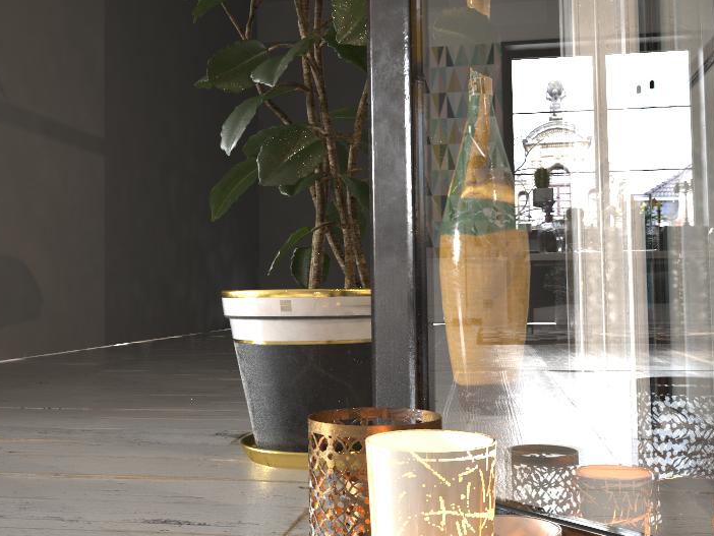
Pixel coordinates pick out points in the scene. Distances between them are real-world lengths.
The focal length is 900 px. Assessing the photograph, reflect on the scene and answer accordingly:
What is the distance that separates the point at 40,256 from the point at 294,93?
433cm

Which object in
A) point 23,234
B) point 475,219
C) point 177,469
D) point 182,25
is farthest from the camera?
point 182,25

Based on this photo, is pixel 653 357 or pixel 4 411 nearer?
pixel 653 357

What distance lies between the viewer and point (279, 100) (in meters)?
8.28

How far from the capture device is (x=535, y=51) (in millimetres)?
879

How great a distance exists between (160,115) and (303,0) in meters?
4.50

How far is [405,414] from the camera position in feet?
2.58

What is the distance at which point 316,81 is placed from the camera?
5.17 ft

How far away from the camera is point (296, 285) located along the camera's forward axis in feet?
26.9

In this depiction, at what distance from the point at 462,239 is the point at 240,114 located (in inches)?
27.7

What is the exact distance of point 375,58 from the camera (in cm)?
107

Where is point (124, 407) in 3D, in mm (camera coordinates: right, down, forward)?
(-597, 358, 2303)

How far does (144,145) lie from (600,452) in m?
5.16

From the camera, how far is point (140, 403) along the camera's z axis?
2385mm

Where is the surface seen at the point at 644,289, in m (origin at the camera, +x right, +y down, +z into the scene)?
(0.25, 0.02, 0.78)

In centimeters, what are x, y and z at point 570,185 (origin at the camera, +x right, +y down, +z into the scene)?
(20, -8, 85)

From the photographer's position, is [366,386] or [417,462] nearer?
[417,462]

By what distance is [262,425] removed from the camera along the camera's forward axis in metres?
1.53

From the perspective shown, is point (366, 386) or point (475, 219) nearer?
point (475, 219)

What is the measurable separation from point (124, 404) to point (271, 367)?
3.32 ft

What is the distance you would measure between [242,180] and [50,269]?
3.02m

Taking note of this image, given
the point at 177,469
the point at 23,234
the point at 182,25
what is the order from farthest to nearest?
the point at 182,25, the point at 23,234, the point at 177,469

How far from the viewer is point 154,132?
5.80 metres
